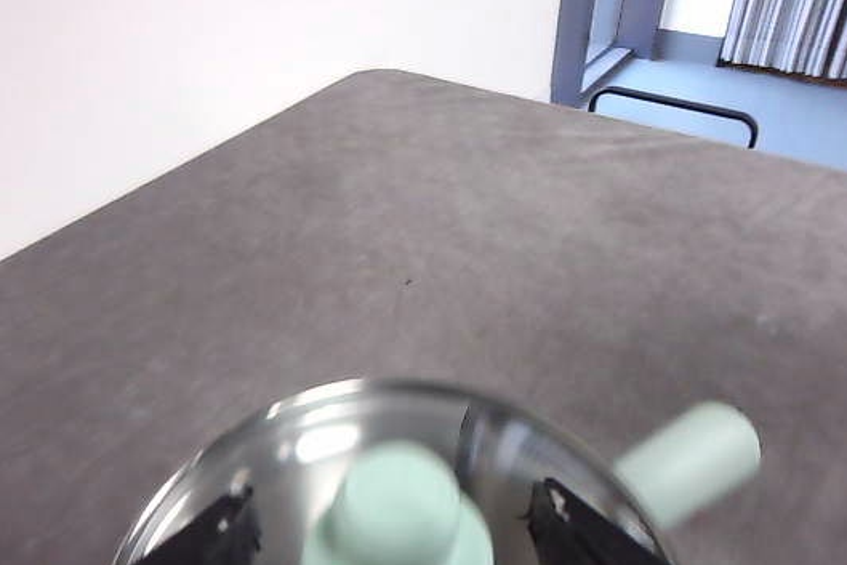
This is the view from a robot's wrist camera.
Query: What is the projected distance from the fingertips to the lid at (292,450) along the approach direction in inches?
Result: 4.7 inches
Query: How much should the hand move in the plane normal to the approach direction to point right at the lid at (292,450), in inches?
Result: left by 1.5 inches and down by 2.3 inches
